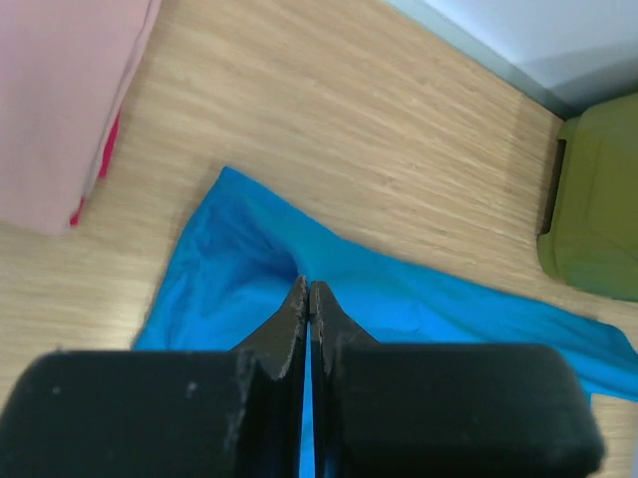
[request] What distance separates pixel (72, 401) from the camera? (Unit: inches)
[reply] 1.2 inches.
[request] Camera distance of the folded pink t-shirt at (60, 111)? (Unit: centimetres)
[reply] 22.1 centimetres.
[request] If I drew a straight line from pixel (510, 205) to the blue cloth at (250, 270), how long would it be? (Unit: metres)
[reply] 0.331 metres.
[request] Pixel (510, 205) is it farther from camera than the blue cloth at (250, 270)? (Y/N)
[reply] Y.
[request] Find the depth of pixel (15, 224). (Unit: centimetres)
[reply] 22.3 centimetres.
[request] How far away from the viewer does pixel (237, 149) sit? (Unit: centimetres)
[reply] 30.8 centimetres.
